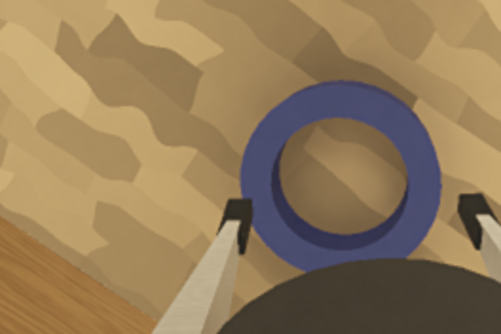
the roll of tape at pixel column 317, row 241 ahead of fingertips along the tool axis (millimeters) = 110
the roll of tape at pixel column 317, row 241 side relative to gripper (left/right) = left
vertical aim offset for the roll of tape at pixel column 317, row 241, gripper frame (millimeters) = 87 down
